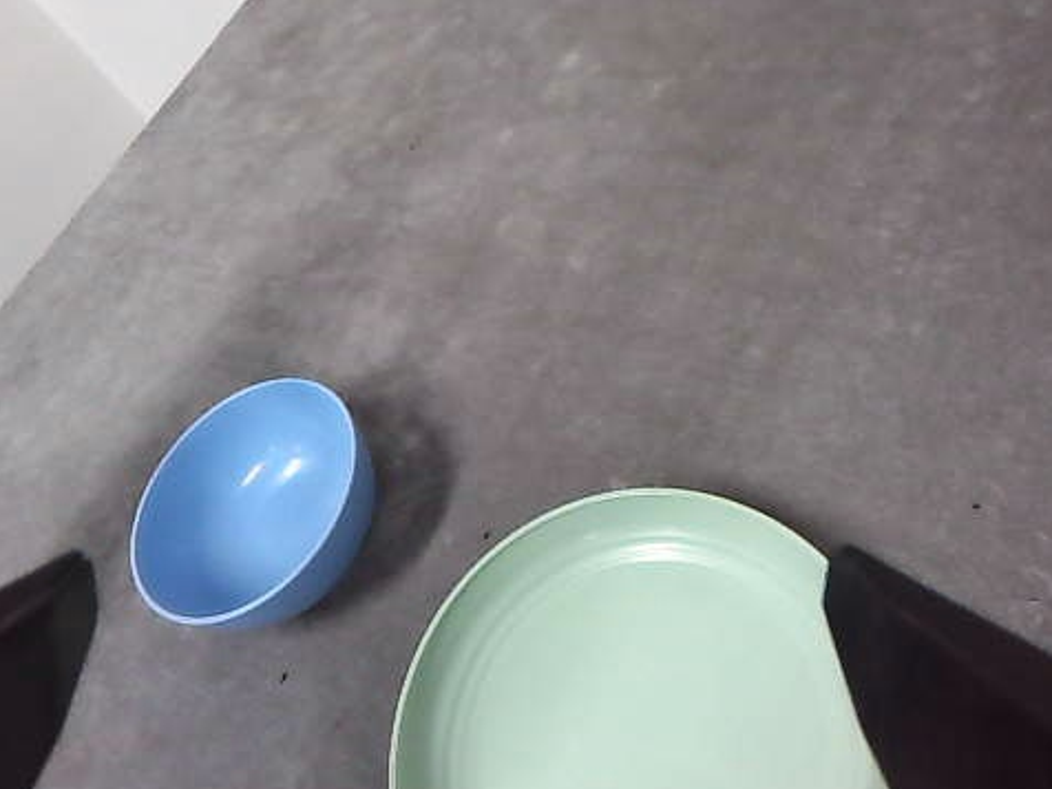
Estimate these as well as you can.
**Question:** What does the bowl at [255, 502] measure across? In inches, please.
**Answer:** About 5.2 inches across.

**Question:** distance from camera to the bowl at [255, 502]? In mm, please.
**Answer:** Somewhere near 558 millimetres.

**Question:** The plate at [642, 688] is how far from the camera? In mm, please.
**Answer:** I'd say 403 millimetres.

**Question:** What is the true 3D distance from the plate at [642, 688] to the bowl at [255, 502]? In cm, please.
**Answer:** Estimated: 24.9 centimetres.

